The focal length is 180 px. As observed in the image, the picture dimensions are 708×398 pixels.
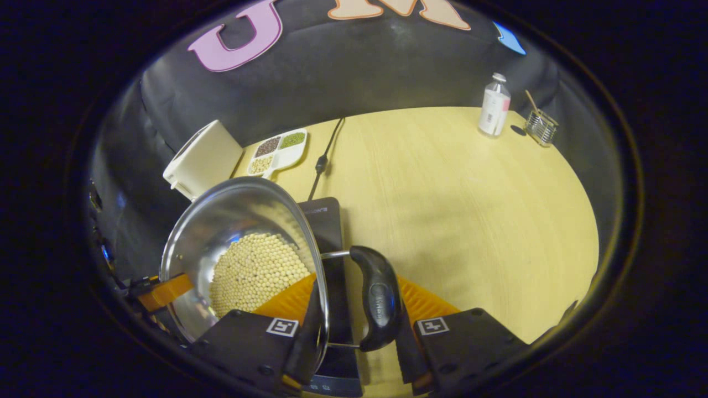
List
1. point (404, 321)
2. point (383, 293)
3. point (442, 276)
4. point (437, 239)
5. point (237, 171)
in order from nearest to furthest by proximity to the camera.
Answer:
1. point (404, 321)
2. point (383, 293)
3. point (442, 276)
4. point (437, 239)
5. point (237, 171)

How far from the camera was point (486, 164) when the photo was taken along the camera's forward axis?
274 millimetres

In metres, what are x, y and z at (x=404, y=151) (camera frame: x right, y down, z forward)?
(0.098, -0.119, 0.332)

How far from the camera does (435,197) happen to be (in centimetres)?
26.2

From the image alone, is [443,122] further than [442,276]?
Yes

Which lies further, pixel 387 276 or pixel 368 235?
pixel 368 235

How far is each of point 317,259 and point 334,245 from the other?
78 millimetres

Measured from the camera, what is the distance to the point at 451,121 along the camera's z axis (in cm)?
36.6

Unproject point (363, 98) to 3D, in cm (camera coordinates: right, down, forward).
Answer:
(2.3, -31.8, 39.7)

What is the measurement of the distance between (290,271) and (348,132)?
36.9 cm

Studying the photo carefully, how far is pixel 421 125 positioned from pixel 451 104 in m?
0.186

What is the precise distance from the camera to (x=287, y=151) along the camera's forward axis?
1.223ft

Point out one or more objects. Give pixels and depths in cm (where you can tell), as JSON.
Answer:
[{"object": "pot", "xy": [220, 216], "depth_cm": 19.3}, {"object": "small bottle", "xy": [494, 104]}, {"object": "wire holder", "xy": [540, 126]}, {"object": "wooden table", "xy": [470, 221], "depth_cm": 22.6}, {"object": "cooktop", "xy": [326, 221], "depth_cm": 21.1}, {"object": "power cord", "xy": [323, 157]}]

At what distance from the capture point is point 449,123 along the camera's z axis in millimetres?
362

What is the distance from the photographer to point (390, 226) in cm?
25.1

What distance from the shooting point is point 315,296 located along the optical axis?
3.99 inches

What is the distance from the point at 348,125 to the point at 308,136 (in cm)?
11.0

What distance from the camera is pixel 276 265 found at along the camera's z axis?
0.600 feet
